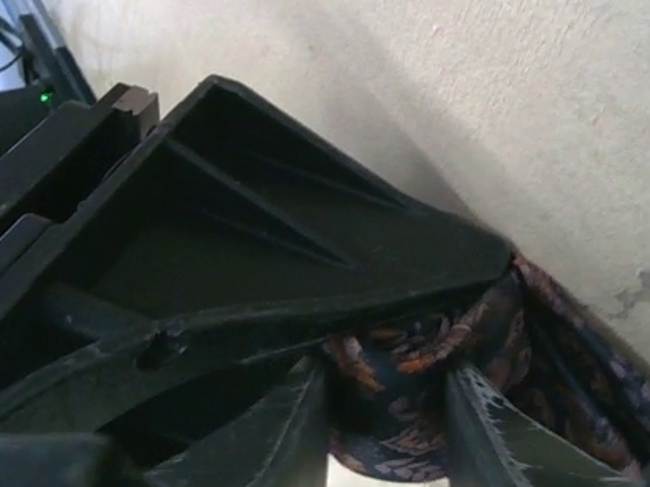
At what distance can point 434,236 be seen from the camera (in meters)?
0.156

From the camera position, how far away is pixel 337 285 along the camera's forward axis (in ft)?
0.474

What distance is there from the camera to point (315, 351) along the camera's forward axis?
0.143m

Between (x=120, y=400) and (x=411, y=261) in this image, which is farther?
(x=411, y=261)

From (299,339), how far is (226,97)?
5.7cm

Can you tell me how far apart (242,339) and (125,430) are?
0.039 metres

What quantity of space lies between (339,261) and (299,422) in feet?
0.167

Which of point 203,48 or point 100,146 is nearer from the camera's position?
point 100,146

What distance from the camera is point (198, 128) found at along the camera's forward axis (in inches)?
6.02

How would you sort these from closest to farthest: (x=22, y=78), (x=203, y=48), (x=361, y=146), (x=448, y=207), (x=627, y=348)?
(x=627, y=348) → (x=448, y=207) → (x=361, y=146) → (x=203, y=48) → (x=22, y=78)

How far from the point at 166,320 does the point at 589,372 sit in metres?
0.087

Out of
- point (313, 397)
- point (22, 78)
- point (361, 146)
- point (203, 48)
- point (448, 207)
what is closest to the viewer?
point (313, 397)

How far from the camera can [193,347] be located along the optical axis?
12.8cm

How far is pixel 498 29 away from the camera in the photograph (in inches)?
5.60

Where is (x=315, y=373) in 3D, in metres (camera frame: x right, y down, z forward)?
(-0.001, 0.024, 0.129)

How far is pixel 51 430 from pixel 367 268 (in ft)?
0.217

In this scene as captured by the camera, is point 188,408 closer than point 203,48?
Yes

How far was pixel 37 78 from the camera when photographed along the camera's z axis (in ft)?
1.917

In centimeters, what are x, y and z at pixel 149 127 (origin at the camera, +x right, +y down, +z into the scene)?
(-4.0, -2.7, 16.4)

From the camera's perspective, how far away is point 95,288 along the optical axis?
13.6cm

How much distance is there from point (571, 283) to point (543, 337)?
0.014 meters

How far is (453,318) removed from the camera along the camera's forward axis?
0.492ft

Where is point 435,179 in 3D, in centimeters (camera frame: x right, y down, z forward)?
(2.9, -1.7, 17.9)
